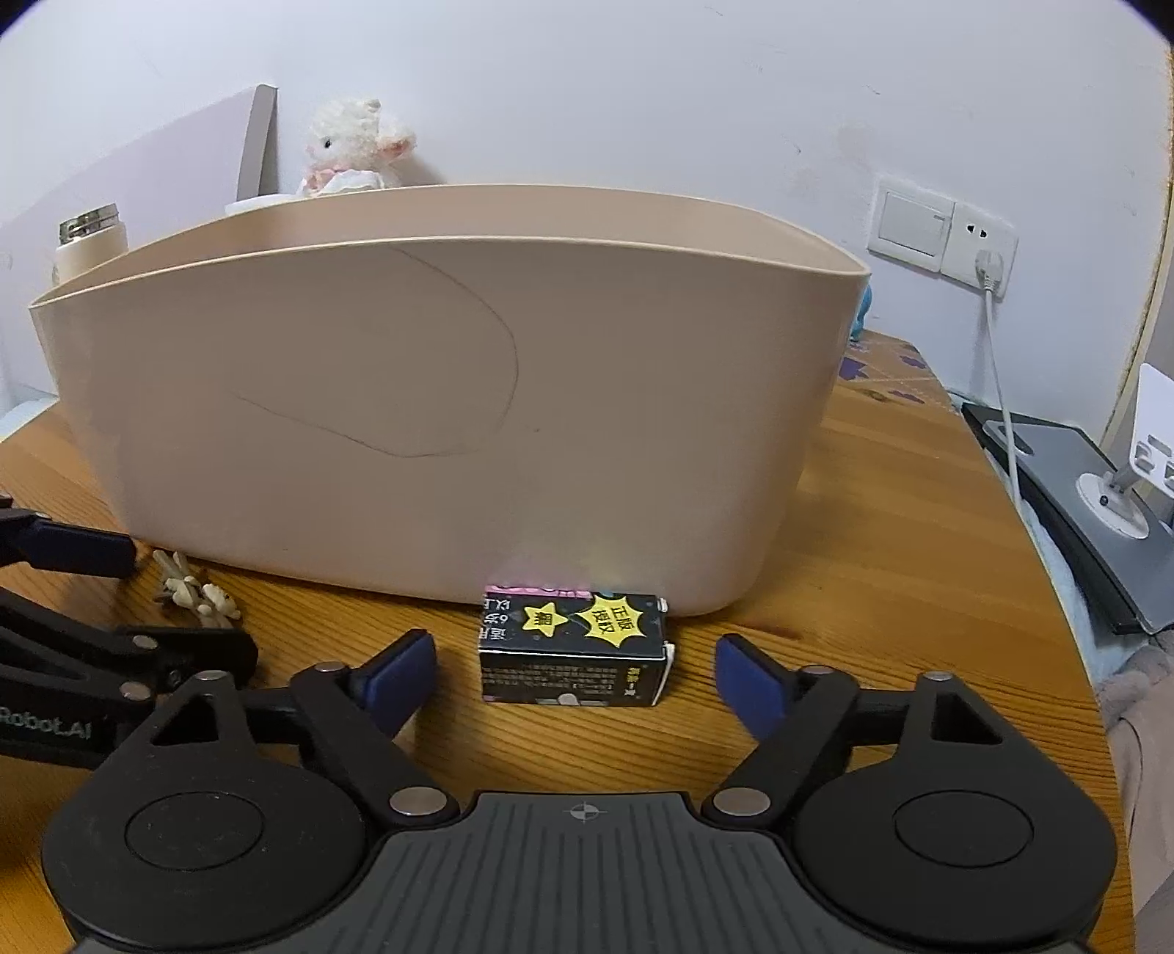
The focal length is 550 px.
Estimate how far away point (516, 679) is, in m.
0.143
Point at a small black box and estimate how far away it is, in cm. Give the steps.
Location: (572, 649)
Edges: (478, 644), (675, 653)
Size in pixels = √((675 − 478)² + (653 − 644)²) = 197 px
Physical size ≈ 5.1 cm
Distance = focal length × physical size ÷ size in pixels = 550 × 5.1 ÷ 197 = 14.2 cm
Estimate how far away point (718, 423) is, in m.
0.120
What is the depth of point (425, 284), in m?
0.099
